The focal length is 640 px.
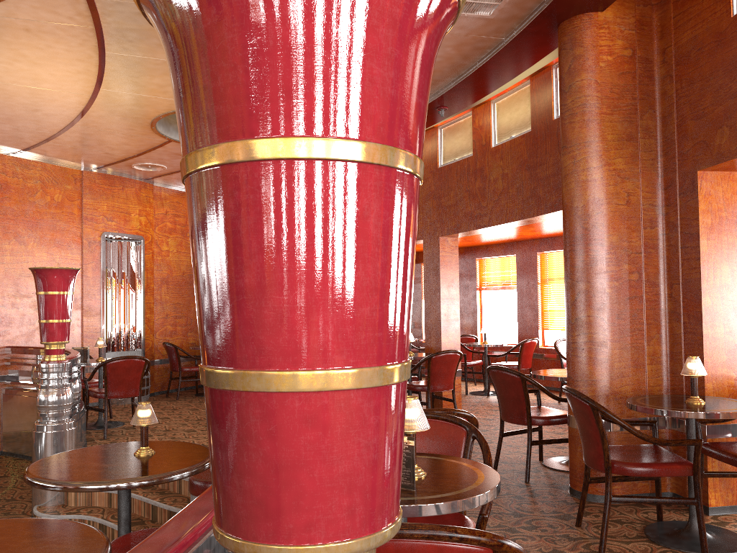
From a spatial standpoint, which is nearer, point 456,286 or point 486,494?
point 486,494

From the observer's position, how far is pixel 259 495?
644 millimetres

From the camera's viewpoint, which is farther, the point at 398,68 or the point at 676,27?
the point at 676,27

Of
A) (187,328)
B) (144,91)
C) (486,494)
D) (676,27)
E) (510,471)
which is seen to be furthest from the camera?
(187,328)

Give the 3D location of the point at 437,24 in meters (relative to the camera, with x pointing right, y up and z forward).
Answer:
(0.08, 0.29, 0.71)

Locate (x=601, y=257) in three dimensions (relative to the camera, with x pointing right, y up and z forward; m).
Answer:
(1.49, 0.18, 4.09)

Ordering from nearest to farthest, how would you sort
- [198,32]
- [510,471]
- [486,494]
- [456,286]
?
1. [198,32]
2. [486,494]
3. [510,471]
4. [456,286]

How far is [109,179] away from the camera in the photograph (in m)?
8.81

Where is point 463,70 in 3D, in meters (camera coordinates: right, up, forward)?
(0.79, 1.78, 5.29)

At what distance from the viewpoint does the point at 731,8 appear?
3.55 metres

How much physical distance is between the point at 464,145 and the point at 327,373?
21.5 feet

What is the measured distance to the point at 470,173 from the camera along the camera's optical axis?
6.75 meters

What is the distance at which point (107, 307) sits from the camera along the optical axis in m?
8.96

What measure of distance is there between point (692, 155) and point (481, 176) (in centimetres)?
282

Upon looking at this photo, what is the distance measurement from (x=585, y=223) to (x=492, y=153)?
2438 millimetres

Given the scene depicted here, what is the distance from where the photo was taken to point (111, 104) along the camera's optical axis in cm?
601

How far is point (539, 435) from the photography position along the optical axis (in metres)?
5.14

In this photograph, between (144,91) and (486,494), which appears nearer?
(486,494)

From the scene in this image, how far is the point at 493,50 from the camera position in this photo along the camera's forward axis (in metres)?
4.83

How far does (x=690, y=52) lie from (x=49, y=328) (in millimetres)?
5025

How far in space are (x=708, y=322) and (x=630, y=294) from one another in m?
0.48

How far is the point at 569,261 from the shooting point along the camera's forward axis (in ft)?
13.9

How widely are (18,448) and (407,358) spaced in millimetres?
7957
